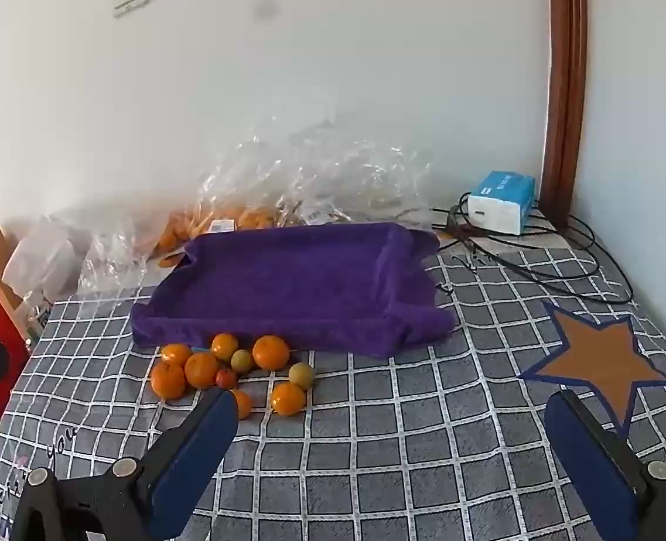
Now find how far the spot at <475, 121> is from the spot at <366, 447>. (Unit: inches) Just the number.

22.9

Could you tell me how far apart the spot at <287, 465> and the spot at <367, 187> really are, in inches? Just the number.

18.1

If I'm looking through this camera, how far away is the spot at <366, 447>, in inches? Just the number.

11.3

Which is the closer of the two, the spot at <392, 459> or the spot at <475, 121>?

spot at <392, 459>

